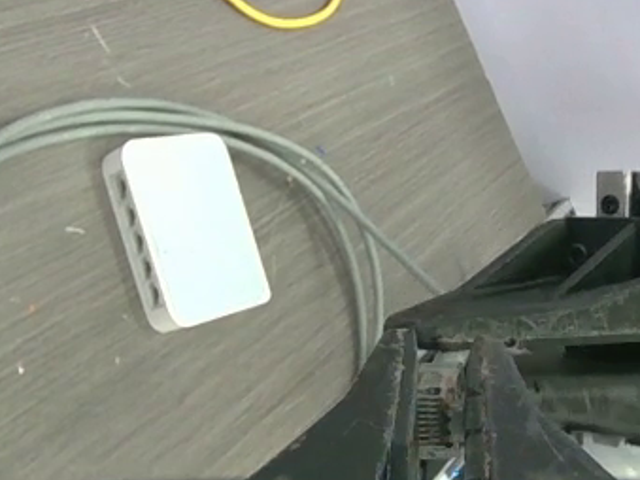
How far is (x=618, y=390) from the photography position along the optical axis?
16.7cm

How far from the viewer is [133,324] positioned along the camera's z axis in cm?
45.3

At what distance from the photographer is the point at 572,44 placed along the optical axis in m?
0.73

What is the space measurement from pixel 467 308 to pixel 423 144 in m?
0.51

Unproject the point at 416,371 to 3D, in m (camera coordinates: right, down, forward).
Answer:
(0.015, 0.020, 0.122)

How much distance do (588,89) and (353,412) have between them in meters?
0.70

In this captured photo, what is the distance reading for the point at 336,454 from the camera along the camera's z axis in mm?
89

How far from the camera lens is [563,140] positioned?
76.4 cm

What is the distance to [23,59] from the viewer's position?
0.45m

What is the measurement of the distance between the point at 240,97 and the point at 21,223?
174mm

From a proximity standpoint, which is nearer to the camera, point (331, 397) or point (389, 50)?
point (331, 397)

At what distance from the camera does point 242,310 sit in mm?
504

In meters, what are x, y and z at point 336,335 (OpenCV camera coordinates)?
(0.013, 0.064, 0.550)

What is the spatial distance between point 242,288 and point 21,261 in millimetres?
116

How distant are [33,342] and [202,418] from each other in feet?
0.33

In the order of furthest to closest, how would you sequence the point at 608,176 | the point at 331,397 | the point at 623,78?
the point at 623,78
the point at 331,397
the point at 608,176

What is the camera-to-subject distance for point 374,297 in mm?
584

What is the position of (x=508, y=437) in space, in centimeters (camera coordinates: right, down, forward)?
(2.2, 2.3, 9.1)

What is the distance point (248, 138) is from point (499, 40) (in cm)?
33.9

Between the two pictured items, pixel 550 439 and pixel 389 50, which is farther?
pixel 389 50

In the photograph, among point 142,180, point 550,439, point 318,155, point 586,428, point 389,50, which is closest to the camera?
point 550,439

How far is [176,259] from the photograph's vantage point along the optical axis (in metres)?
0.45

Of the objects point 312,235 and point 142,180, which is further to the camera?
point 312,235
